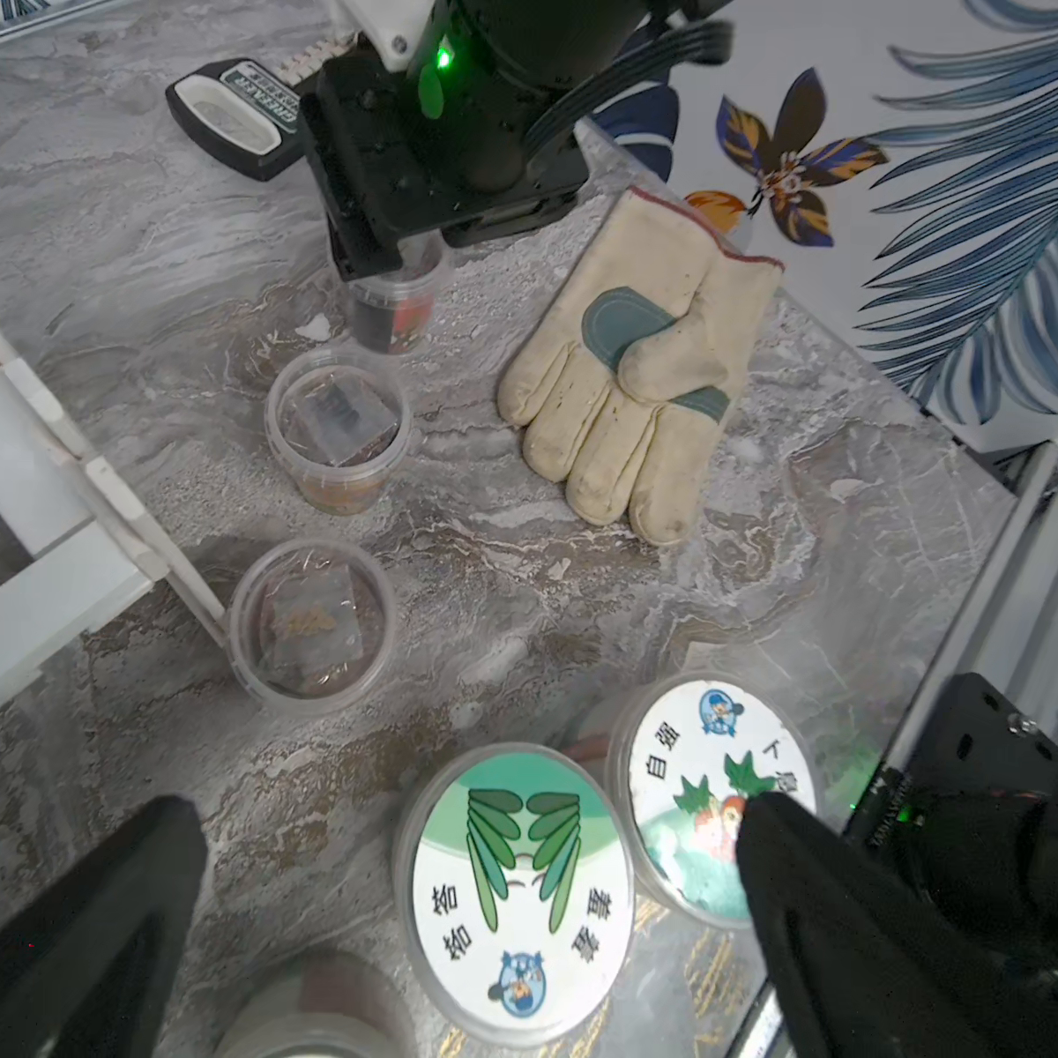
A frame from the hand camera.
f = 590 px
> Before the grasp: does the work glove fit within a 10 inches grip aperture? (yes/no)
yes
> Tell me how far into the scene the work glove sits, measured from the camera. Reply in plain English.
The range from the camera to the work glove is 14.6 inches.
